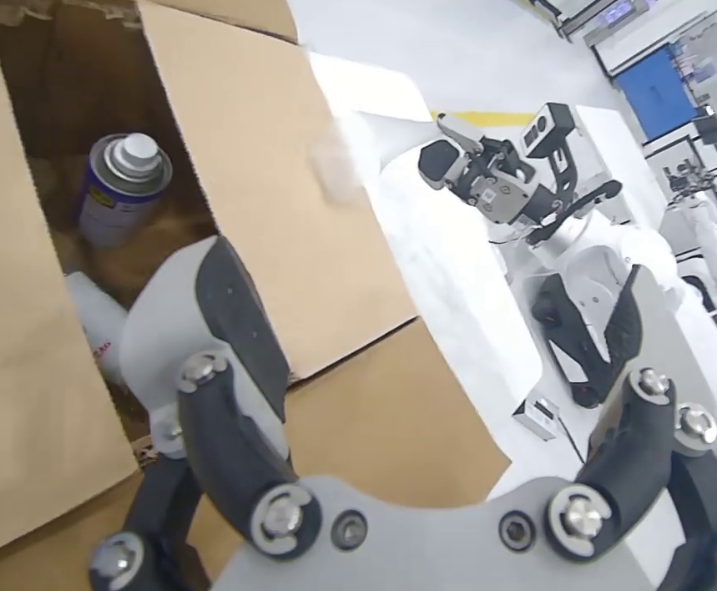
What depth would a depth sensor at the camera report for the spot at <510, 98> (centimeters)?
269.8
What depth would a depth sensor at the camera report for the spot at <179, 163> (centimeters)?
36.1
What depth would a depth sensor at the camera report for the spot at <124, 202> (centimeters)?
26.8
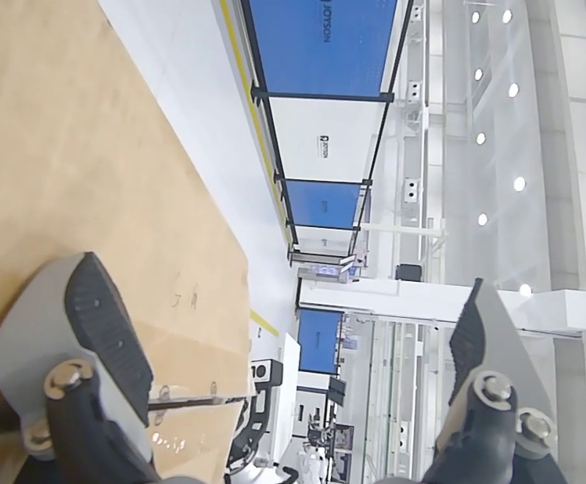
What depth would a depth sensor at the camera report for the spot at <270, 24> (centimeters)?
257.2
What depth would a depth sensor at the camera report for the spot at <400, 243> (centimeters)?
703.0
What depth would a depth sensor at the camera report for the spot at <556, 72> (centimeters)?
589.1
